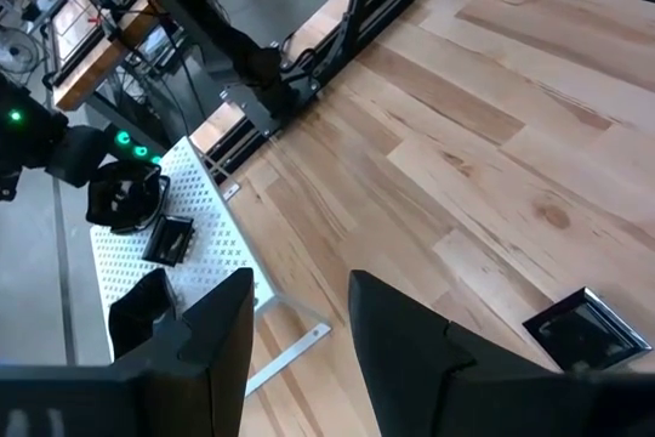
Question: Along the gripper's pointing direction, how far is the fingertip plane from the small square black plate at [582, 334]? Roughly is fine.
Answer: 19 cm.

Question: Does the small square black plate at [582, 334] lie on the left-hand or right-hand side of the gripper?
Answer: Right.

